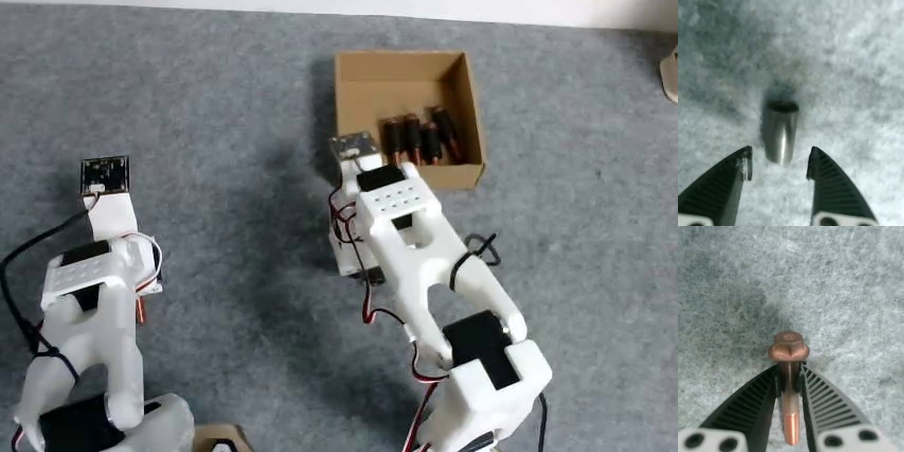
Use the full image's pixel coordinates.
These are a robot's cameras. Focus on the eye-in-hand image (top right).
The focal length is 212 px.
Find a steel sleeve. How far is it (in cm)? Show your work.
Location: (780, 127)
Edges: (774, 162), (782, 100)
Size in the image = sqrt((782 - 774)**2 + (162 - 100)**2) = 63 px
True size ~ 3.8 cm
Distance from the camera = focal length * true size / size in the image = 212 * 3.8 / 63 = 12.8 cm
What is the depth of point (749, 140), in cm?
13.4
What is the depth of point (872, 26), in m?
0.107
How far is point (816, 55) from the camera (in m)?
0.114
